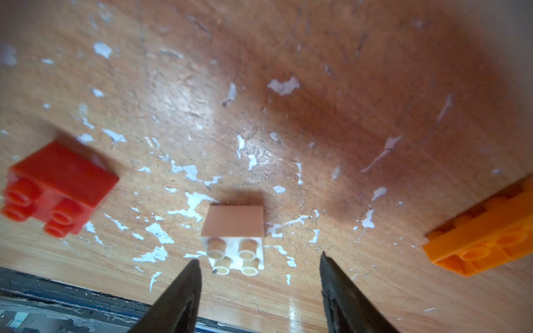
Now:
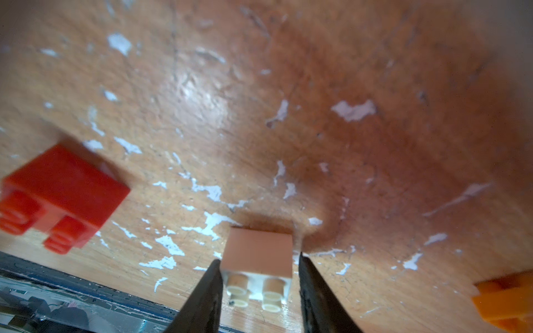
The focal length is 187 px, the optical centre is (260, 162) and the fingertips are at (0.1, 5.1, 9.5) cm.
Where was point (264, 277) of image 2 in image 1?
[238, 240]
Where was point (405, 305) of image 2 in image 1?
[377, 268]
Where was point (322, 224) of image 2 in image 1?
[285, 191]
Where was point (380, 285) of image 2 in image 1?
[350, 250]
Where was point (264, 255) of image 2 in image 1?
[237, 221]
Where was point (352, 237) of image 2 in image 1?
[313, 201]
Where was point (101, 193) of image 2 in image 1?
[94, 182]
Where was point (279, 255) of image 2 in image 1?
[250, 220]
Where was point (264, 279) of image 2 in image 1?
[239, 242]
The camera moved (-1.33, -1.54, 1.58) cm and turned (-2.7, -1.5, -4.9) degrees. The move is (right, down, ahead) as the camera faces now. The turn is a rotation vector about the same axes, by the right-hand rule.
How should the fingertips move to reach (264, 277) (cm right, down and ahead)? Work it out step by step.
Match in image 1: (238, 240)
Lens distortion: small
With the camera's turn undone = (238, 240) rotated by (2.7, 1.5, 4.9) degrees = (237, 228)
Parallax in y = 228 - 277 = -49 px
Pixels from centre = 228 - 162 = 66 px
Depth = (focal length · move down - pixels from centre · move ahead) / parallax = (187 · (-1.54) - 66 · 1.58) / (-49) = (-287.98 - 104.28) / (-49) = -392.26 / (-49) = 8.0 cm
Right of the camera ≈ 0.1 cm
Down from the camera ≈ 4.6 cm
From the fingertips = (right, down, depth) - fingertips = (0.1, 4.6, 8.0) - (0.1, 5.1, 9.5) = (0.0, -0.5, -1.5) cm
If I closed now, would that point be between the fingertips? maybe
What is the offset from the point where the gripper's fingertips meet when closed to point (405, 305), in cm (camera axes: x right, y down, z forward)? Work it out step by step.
Match in image 1: (377, 268)
Lens distortion: small
With the camera's turn undone = (377, 268) rotated by (2.7, 1.5, 4.9) degrees = (372, 268)
Parallax in y = 268 - 305 = -37 px
Pixels from centre = 268 - 162 = 106 px
Depth = (focal length · move down - pixels from centre · move ahead) / parallax = (187 · (-1.54) - 106 · 1.58) / (-37) = (-287.98 - 167.48) / (-37) = -455.46 / (-37) = 12.3 cm
Right of the camera ≈ 9.6 cm
Down from the camera ≈ 8.8 cm
From the fingertips = (right, down, depth) - fingertips = (9.6, 8.8, 12.3) - (0.1, 5.1, 9.5) = (9.5, 3.7, 2.8) cm
If I closed now, would that point be between the fingertips? no
